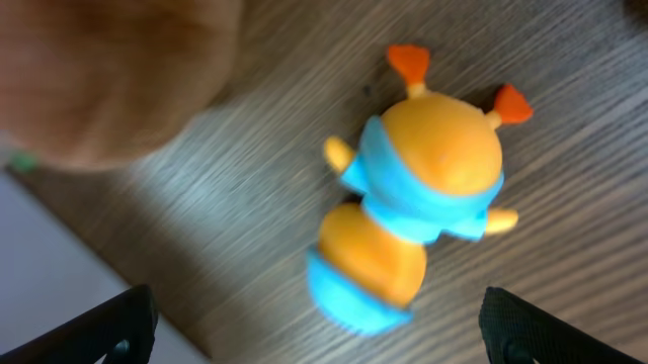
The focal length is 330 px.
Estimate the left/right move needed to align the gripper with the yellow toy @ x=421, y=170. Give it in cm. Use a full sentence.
To line the gripper up with the yellow toy @ x=421, y=170, it needs to move 3.3 centimetres right.
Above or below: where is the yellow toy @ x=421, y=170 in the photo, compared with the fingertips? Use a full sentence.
In the photo, the yellow toy @ x=421, y=170 is above the fingertips.
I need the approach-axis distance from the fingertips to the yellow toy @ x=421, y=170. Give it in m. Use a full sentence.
Measured along the approach axis, the fingertips are short of the yellow toy @ x=421, y=170 by 0.027 metres.
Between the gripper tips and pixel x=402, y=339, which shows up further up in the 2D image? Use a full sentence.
The gripper tips are further up in the 2D image.
